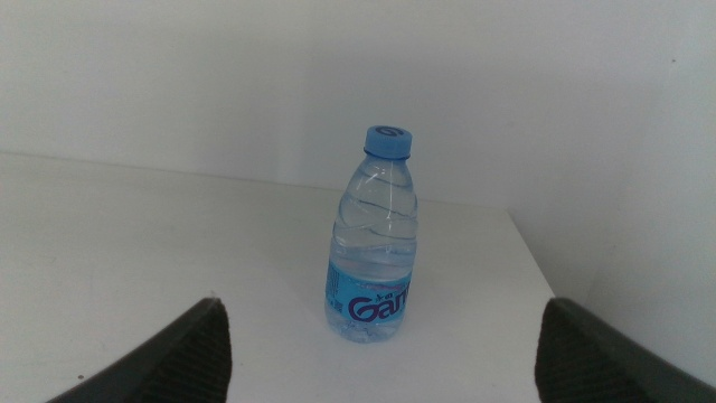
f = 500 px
Is my end effector aligned on the bottle inside 1.2 inches? (Y/N) N
How much more forward travel do the fingers need to be level with the bottle in inches? about 8.8 inches
